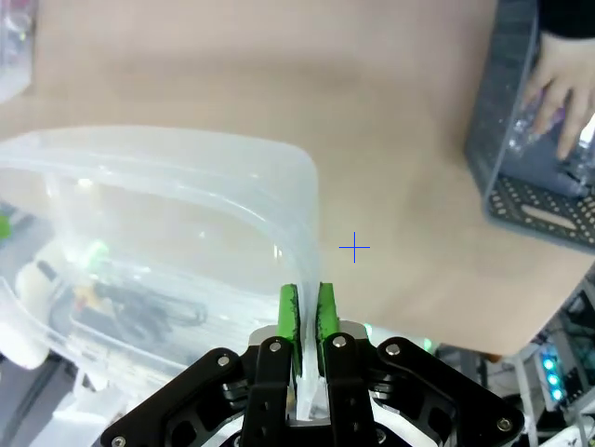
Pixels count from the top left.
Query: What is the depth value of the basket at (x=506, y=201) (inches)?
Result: around 12.4 inches
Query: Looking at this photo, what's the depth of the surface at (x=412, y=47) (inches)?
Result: around 12.0 inches
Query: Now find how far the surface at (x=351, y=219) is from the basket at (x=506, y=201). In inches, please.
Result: around 7.8 inches
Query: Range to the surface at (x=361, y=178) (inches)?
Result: around 15.8 inches
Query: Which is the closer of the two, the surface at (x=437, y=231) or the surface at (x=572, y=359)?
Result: the surface at (x=437, y=231)
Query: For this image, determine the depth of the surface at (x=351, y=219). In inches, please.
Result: around 17.2 inches
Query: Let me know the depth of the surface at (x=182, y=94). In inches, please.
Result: around 15.0 inches
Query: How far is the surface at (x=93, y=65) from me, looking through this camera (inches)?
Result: around 14.7 inches
